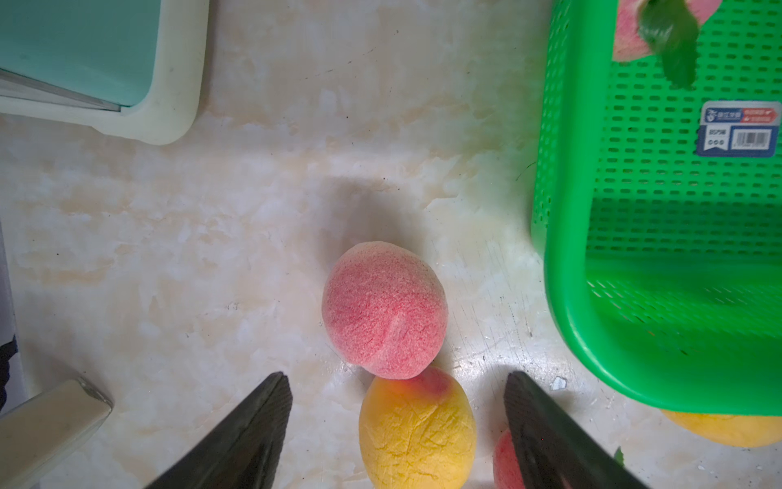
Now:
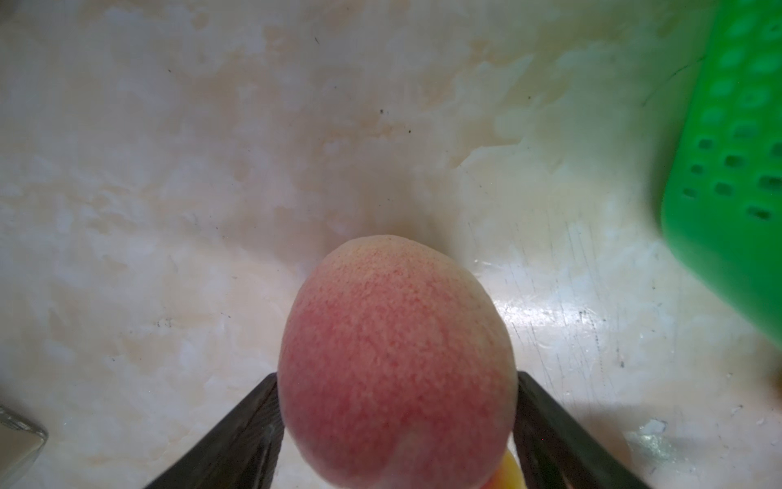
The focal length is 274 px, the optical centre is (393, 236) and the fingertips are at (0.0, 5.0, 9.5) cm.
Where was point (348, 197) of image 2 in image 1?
[363, 224]
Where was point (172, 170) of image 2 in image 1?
[261, 205]
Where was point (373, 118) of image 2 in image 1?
[379, 181]
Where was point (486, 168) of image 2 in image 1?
[440, 209]
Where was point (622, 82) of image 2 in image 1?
[504, 169]
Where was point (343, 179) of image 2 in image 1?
[361, 214]
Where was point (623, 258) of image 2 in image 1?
[519, 263]
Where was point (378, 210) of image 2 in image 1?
[379, 231]
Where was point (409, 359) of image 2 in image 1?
[395, 284]
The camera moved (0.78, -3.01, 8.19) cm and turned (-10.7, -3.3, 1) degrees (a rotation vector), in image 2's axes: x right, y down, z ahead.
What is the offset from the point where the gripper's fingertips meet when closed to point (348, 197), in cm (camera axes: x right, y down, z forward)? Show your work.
Same point in image 1: (363, 224)
Lens distortion: small
With the camera's turn undone = (363, 224) rotated by (10.7, 3.3, -1) degrees = (378, 172)
Shift in x = 378 - 348 = 30 px
Pixels from centre = 378 - 393 = -15 px
Depth = (focal length * move right - pixels from centre * move ahead) / shift = (274 * 0.78 - (-15) * 8.19) / 30 = (213.72 - (-122.85)) / 30 = 336.57 / 30 = 11.2 cm
Right of the camera = (x - centre x) * depth / focal length = (348 - 393) * 11.2 / 274 = -1.8 cm
Down from the camera = (y - centre y) * depth / focal length = (197 - 236) * 11.2 / 274 = -1.6 cm
Offset = (right, down, depth) - fingertips = (-1.8, -1.6, 11.2) - (0.0, 5.0, 9.5) = (-1.8, -6.6, 1.7) cm
Between the fingers? no
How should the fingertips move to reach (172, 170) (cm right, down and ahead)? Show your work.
Same point in image 1: (261, 205)
Lens distortion: small
With the camera's turn undone = (261, 205) rotated by (10.7, 3.3, -1) degrees = (274, 155)
Shift in x = 274 - 172 = 102 px
Pixels from centre = 274 - 393 = -119 px
Depth = (focal length * move right - pixels from centre * move ahead) / shift = (274 * 0.78 - (-119) * 8.19) / 102 = (213.72 - (-974.61)) / 102 = 1188.33 / 102 = 11.7 cm
Right of the camera: about -9.5 cm
Down from the camera: about -2.6 cm
Offset = (right, down, depth) - fingertips = (-9.5, -2.6, 11.7) - (0.0, 5.0, 9.5) = (-9.5, -7.6, 2.2) cm
Between the fingers? no
